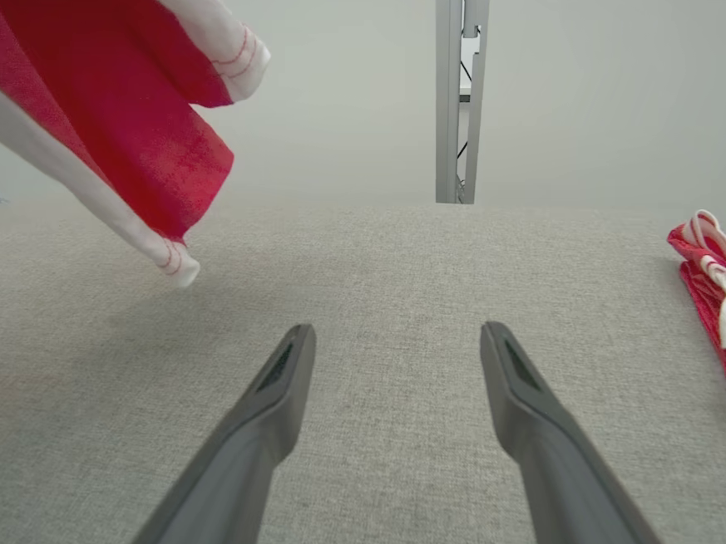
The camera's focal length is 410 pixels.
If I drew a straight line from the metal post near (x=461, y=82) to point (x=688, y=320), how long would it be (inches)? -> Around 18.7in.
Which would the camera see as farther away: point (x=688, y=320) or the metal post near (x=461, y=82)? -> I'd go with the metal post near (x=461, y=82).
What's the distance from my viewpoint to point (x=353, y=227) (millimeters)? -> About 352mm.
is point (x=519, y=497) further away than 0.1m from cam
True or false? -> True.
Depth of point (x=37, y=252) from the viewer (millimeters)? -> Looks like 401mm.
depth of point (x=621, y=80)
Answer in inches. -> Roughly 20.4in.
